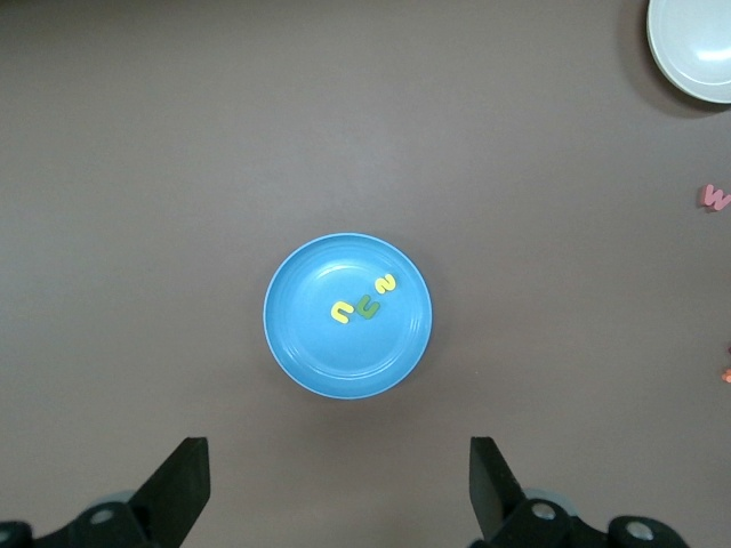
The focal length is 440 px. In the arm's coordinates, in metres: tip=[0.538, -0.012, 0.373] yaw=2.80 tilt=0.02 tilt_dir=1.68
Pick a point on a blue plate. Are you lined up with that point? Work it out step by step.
Blue plate: at (346, 303)
Going straight down, the gripper lands at: (358, 298)
Offset right in the picture ≈ -0.015 m
Offset up in the picture ≈ -0.005 m
Picture right, in the arm's axes = (cos(yaw), sin(yaw)) = (cos(2.80), sin(2.80)) = (-0.942, 0.335)
Picture up, in the arm's axes = (-sin(yaw), cos(yaw)) = (-0.335, -0.942)
Move = offset right · picture right + offset up · picture up = -0.015 · (-0.942, 0.335) + (-0.005) · (-0.335, -0.942) = (0.016, 0.000) m
Target = tip + move = (0.538, -0.012) + (0.016, 0.000) = (0.554, -0.012) m
Length of the move = √(0.016² + 0.000²) = 0.016 m
Lined up (within 0.02 m)? 0.016 < 0.02, so yes
